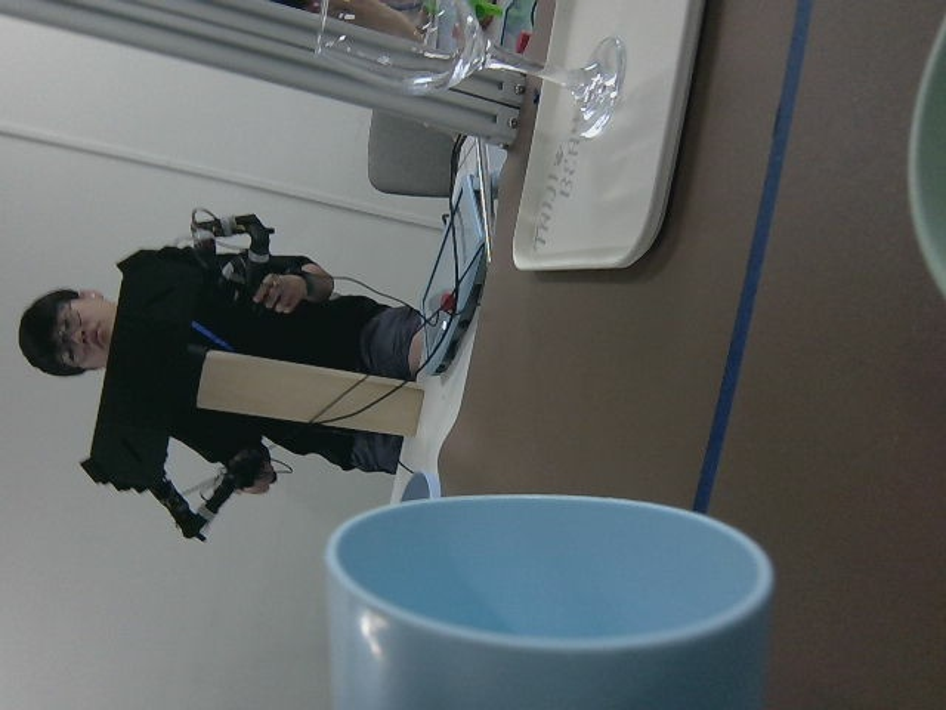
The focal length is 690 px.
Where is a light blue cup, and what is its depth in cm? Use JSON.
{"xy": [484, 602], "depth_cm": 17.5}
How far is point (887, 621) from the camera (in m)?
0.214
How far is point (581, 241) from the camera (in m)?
0.479
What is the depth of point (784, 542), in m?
0.259
